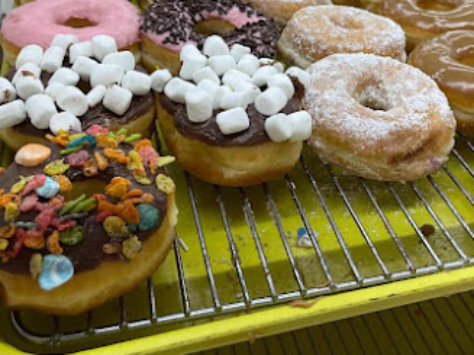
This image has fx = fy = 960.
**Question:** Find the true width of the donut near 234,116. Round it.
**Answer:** 4 inches.

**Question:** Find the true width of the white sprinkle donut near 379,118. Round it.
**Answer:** 3 inches.

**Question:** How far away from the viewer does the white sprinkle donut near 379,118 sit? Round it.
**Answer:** 27 inches.

